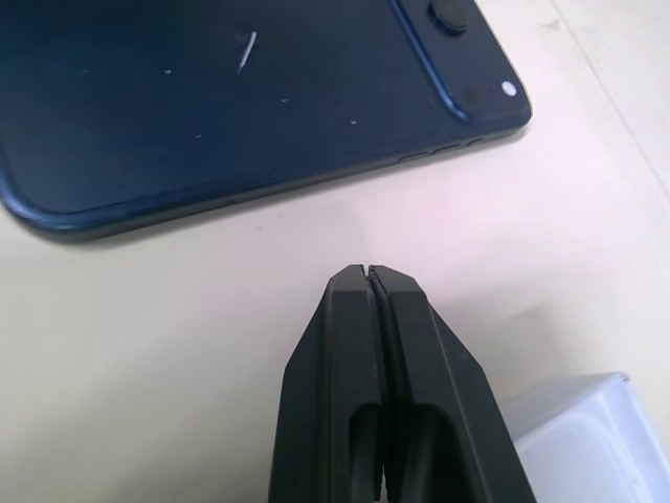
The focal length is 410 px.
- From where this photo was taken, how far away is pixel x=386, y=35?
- The camera is 137 millimetres from pixel x=386, y=35.
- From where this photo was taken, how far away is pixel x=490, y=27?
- The camera is 158 millimetres from pixel x=490, y=27.
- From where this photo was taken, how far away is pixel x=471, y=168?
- The camera is 137 millimetres from pixel x=471, y=168.
